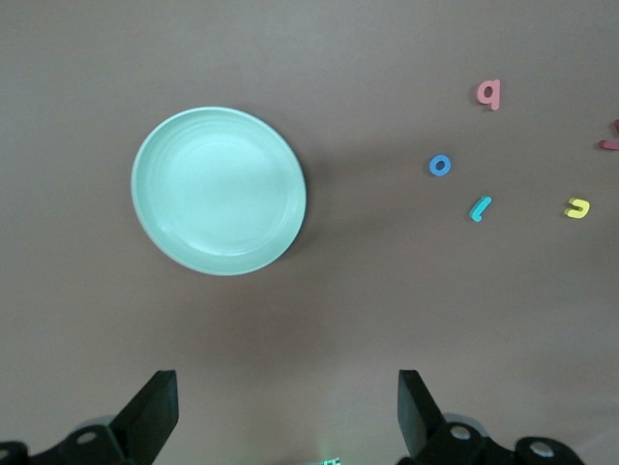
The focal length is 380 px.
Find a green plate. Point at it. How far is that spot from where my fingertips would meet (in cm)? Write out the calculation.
Where the fingertips would meet: pixel (288, 378), depth ≈ 16.4 cm
Green plate: pixel (218, 184), depth ≈ 44.4 cm
Ahead = object depth - fingertip depth = 44.4 - 16.4 = 28.0 cm
Right of the fingertips ≈ -10.2 cm
Down from the fingertips ≈ -12.4 cm
Straight-line distance = √(ahead² + right² + down²) = √(28.0² + (-10.2)² + (-12.4)²) = 32.3 cm
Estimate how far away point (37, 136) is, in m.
0.424
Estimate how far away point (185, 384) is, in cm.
55.1
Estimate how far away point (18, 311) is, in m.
0.502
